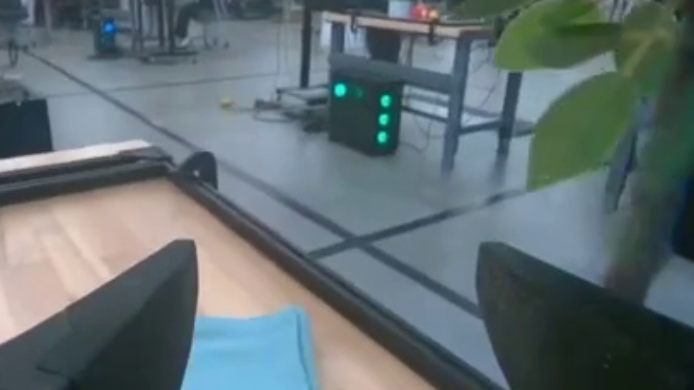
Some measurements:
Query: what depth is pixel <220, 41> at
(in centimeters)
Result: 500 centimeters
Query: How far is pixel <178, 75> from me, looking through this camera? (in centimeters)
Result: 490 centimeters
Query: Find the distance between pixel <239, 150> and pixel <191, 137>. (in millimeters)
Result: 396 millimeters
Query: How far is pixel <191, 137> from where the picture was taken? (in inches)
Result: 143 inches
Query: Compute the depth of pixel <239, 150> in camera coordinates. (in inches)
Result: 138 inches
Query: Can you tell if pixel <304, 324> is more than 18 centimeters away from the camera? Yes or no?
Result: yes
